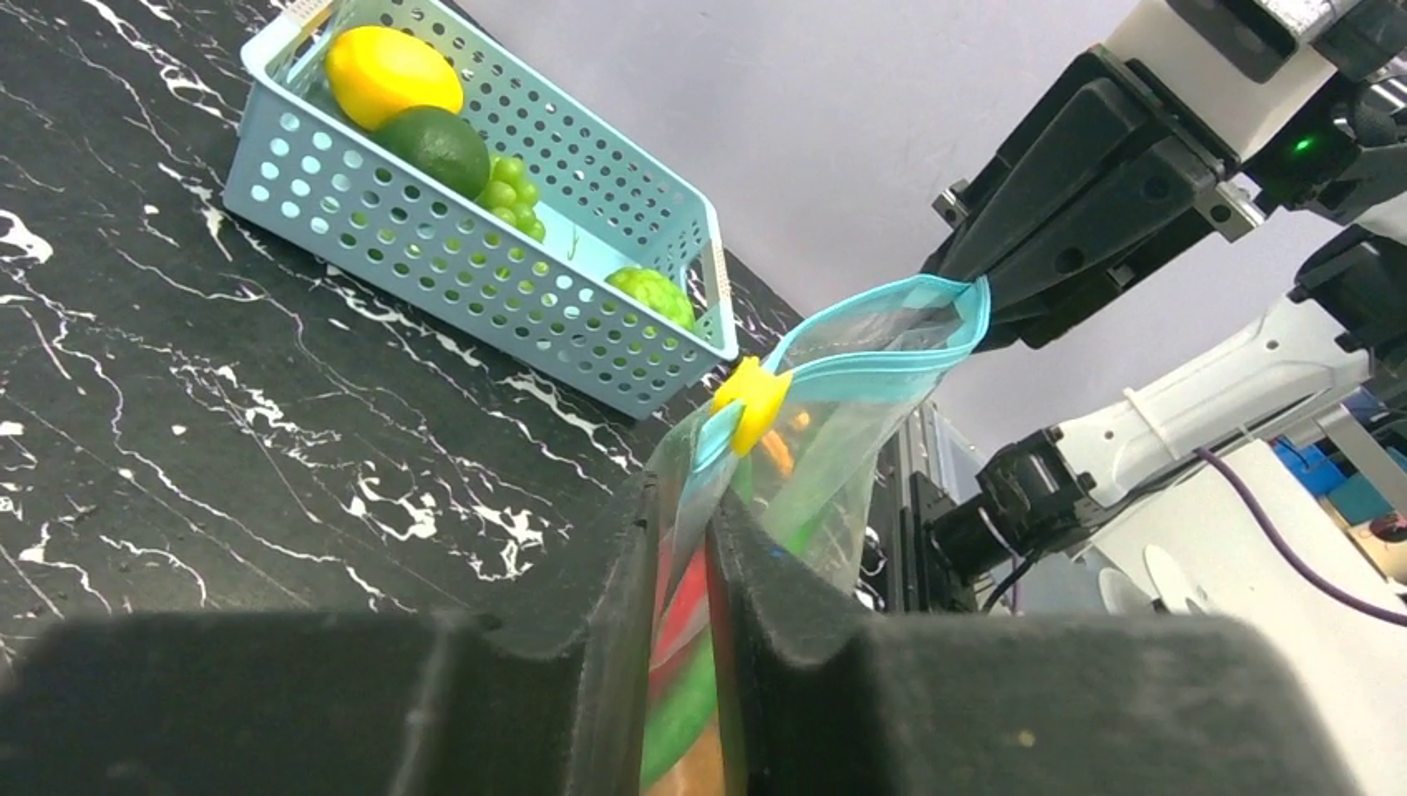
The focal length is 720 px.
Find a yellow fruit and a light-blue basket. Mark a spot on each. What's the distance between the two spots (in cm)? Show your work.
Yellow fruit: pixel (389, 73), depth ≈ 43.8 cm
Light-blue basket: pixel (319, 186), depth ≈ 35.0 cm
Difference across the image ≈ 9.7 cm
Depth difference = 43.8 − 35.0 = 8.8 cm
Straight-line distance = √(difference across the image² + depth difference²) = √(9.7² + 8.8²) = 13.1 cm
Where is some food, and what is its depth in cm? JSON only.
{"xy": [427, 133], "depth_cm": 41.7}
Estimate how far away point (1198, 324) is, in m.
0.794
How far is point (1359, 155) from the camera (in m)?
0.284
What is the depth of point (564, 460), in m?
0.417
